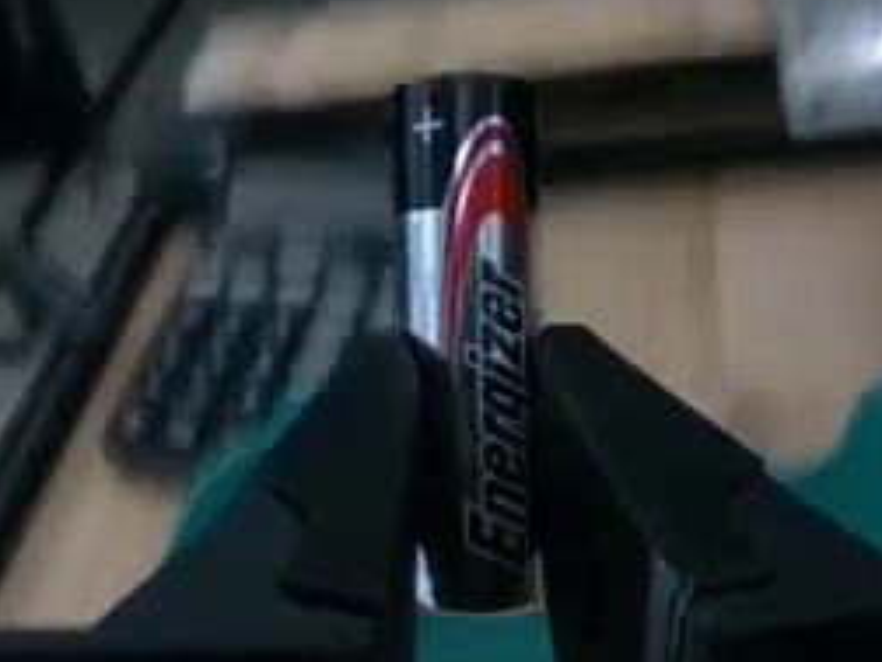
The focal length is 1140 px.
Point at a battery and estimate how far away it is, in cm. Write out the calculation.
Position in the image: (463, 131)
Edge pixels: (461, 74), (483, 610)
Span in pixels = √((483 − 461)² + (610 − 74)²) = 536 px
True span ≈ 4.7 cm
Depth = focal length × true span ÷ span in pixels = 1140 × 4.7 ÷ 536 = 10.0 cm
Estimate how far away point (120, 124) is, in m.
2.356
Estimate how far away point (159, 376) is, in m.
0.434
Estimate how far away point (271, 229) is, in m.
0.467
